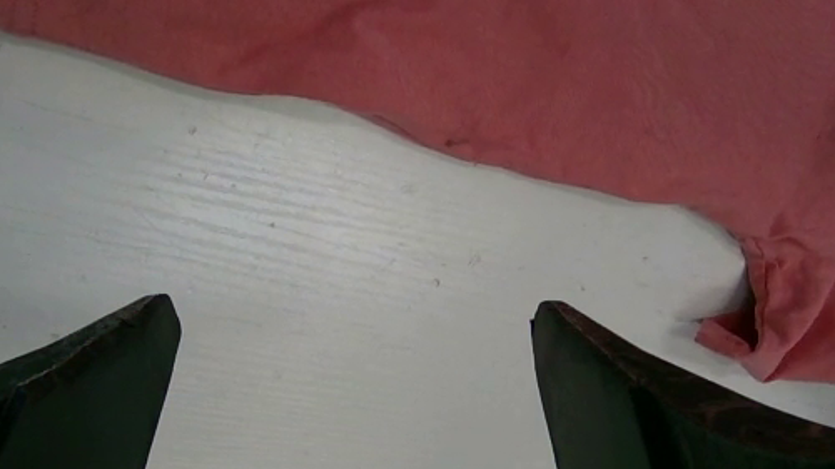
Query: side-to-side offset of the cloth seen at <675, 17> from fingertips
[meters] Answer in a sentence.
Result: The off-center distance of the cloth seen at <675, 17> from the gripper centerline is 0.132 m right.
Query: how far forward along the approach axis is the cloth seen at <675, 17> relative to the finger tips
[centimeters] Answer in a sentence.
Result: The cloth seen at <675, 17> lies ahead of the gripper tips, along the gripper axis, by 16.8 cm.
